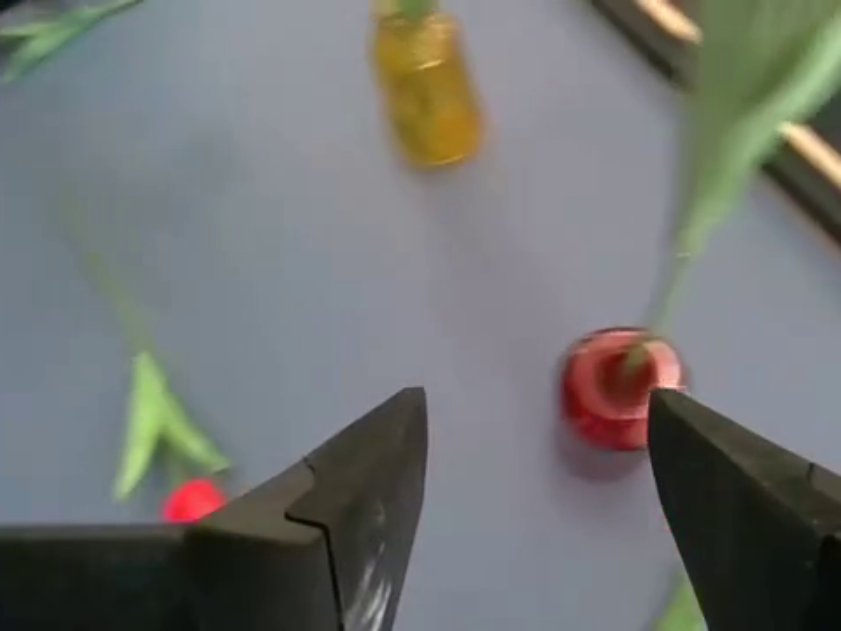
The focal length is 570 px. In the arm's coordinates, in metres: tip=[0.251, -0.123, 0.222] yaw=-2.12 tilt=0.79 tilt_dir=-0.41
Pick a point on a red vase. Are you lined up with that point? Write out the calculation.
Red vase: pixel (607, 391)
Going straight down, the gripper lands at: (560, 522)
Error right in the image: about 0.022 m
Error up in the image: about 0.040 m
Image right, in the arm's axes = (cos(yaw), sin(yaw)) = (cos(-2.12), sin(-2.12)) = (-0.522, -0.853)
Image up, in the arm's axes = (-sin(yaw), cos(yaw)) = (0.853, -0.522)
Move = error right * image right + error up * image up = 0.022 * (-0.522, -0.853) + 0.040 * (0.853, -0.522) = (0.023, -0.040) m
New position = tip + move = (0.251, -0.123) + (0.023, -0.040) = (0.274, -0.163) m
Length of the move = sqrt(0.023^2 + (-0.040)^2) = 0.046 m
Lined up (within 0.02 m)? 0.046 >= 0.02, so no
